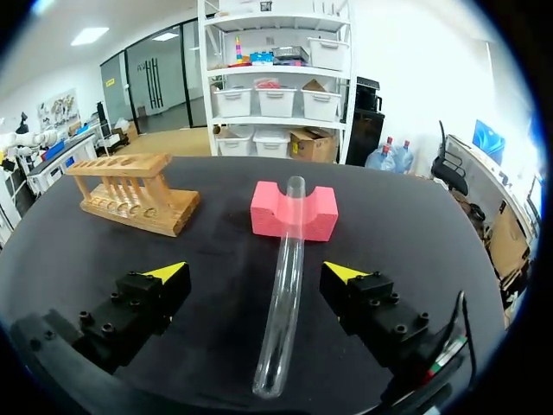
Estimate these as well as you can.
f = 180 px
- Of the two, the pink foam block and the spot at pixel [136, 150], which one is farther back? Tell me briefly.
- The spot at pixel [136, 150], by depth.
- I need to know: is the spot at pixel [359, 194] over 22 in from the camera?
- Nope.
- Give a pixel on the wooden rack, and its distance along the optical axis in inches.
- [130, 192], 8.4 in
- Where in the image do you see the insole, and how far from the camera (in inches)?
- I'd need a view that shows the insole, and this one doesn't.
